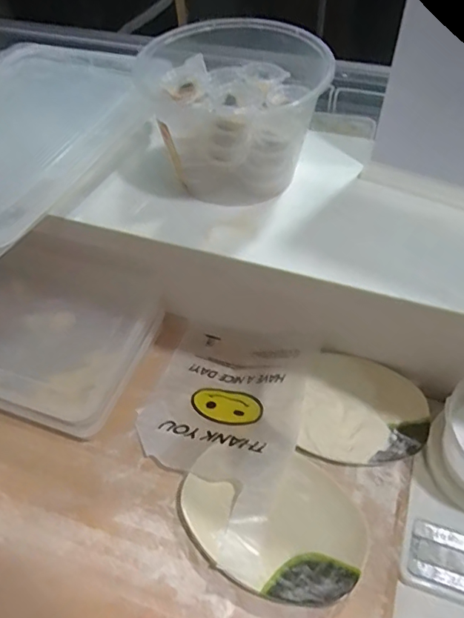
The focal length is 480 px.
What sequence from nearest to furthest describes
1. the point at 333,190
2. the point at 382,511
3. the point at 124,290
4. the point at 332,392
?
the point at 333,190
the point at 382,511
the point at 332,392
the point at 124,290

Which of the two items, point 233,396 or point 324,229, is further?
point 233,396

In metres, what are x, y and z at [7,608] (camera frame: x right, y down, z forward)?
(-0.224, 0.298, 0.473)

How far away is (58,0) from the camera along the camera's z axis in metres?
1.272

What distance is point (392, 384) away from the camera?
2.003 ft

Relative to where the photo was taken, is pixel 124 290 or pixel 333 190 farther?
pixel 124 290

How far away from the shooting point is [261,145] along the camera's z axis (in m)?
0.408

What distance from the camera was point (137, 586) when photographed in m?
0.489

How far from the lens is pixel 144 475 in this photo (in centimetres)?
55.9

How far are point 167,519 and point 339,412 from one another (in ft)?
0.766

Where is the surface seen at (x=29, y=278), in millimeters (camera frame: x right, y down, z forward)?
(-282, -42, 661)

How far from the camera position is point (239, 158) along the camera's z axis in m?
0.412

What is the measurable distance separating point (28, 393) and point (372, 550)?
1.380 ft

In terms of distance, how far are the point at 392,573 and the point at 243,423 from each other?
0.217 meters

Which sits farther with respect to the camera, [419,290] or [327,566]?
[327,566]

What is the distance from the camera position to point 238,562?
19.03 inches

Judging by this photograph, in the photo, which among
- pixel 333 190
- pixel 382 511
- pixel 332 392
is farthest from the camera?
pixel 332 392

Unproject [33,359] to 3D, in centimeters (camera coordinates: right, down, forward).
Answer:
(-24.4, 6.2, 58.6)

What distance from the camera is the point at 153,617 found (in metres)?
0.469

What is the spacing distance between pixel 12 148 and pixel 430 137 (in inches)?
18.73

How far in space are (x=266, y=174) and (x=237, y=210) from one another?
4.2 centimetres

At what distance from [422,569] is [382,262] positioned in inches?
12.93

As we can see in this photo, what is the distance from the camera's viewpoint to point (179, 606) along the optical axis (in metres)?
0.477
